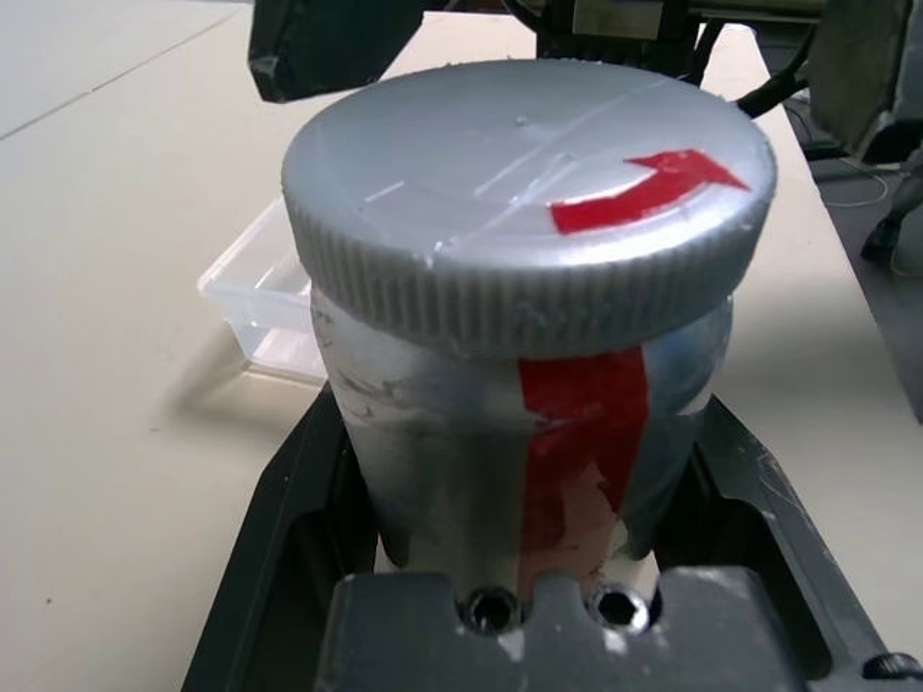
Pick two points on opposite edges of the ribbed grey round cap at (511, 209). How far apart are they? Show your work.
Actual size ≈ 5.0 cm
Endpoints: (289, 209), (766, 209)
Size in pixels = 766 - 289 = 477 px
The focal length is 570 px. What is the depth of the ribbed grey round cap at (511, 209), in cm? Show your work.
Distance = focal length * actual size / size in pixels = 570 * 5.0 / 477 = 6.0 cm
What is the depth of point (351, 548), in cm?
8.6
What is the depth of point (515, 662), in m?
0.054
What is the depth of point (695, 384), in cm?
6.7
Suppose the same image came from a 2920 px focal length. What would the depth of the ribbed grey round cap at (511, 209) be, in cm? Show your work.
Distance = focal length * actual size / size in pixels = 2920 * 5.0 / 477 = 30.6 cm
